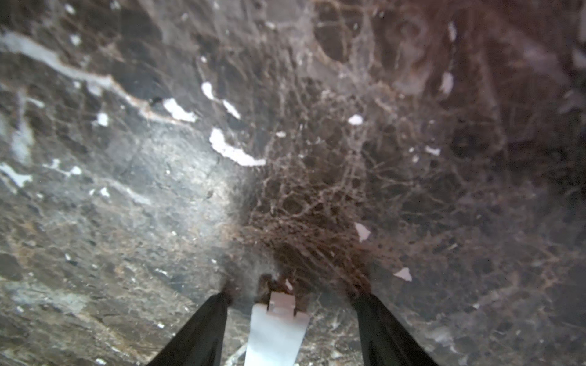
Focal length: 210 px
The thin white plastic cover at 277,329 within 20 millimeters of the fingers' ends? Yes
